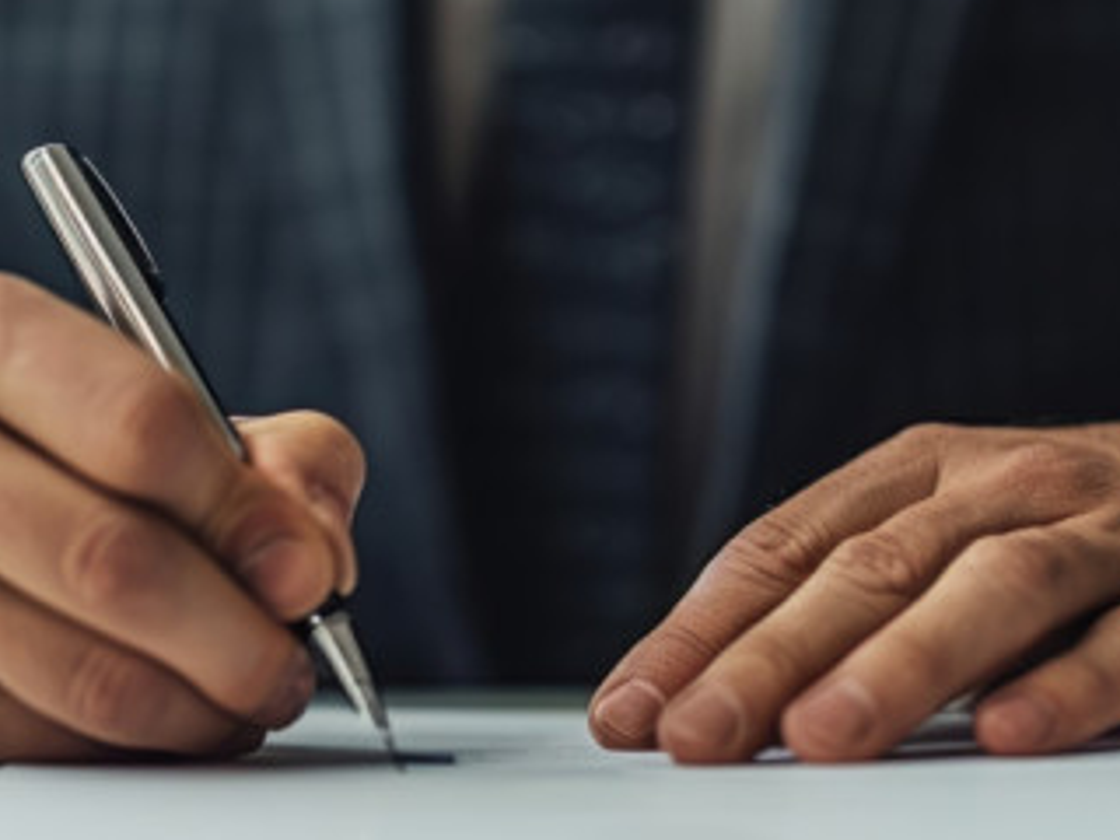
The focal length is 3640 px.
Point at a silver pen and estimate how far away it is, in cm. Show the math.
Position in the image: (152, 327)
Edges: (47, 145), (397, 761)
Size in pixels = √((397 − 47)² + (761 − 145)²) = 708 px
Physical size ≈ 10.6 cm
Depth = focal length × physical size / size in pixels = 3640 × 10.6 / 708 = 54.5 cm
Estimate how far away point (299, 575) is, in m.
0.507
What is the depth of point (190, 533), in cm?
51.1
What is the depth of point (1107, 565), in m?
0.554
